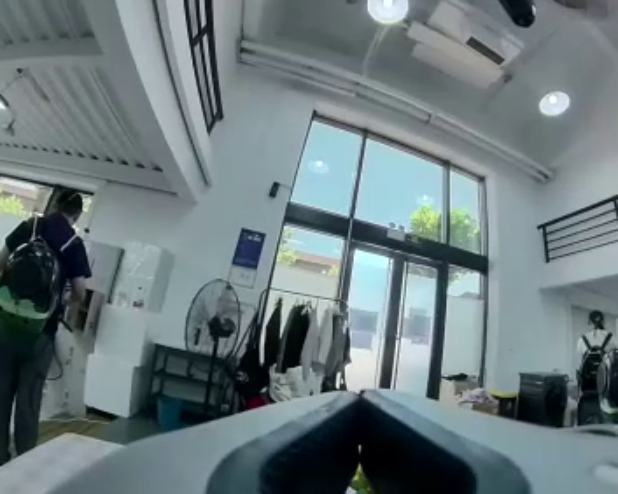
- I want the one farther from the camera, pixel (508, 370) or pixel (233, 410).
= pixel (508, 370)
- How far would I have to move to get from pixel (203, 331) to pixel (508, 370) in a straight line? (Unit: meters)
= 4.40
- depth from camera for pixel (480, 368)
(Unit: meters)
= 3.36
- What depth would a depth sensor at the camera report for pixel (168, 114)? (Unit: meters)
= 1.89
- Is pixel (203, 331) nearer the camera than pixel (519, 275) is?
= yes
